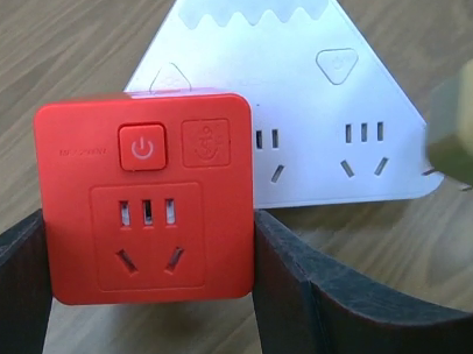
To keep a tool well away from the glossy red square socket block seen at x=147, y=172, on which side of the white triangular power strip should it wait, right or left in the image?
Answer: right
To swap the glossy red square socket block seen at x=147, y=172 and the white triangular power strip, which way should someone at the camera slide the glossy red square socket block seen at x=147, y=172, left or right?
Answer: right
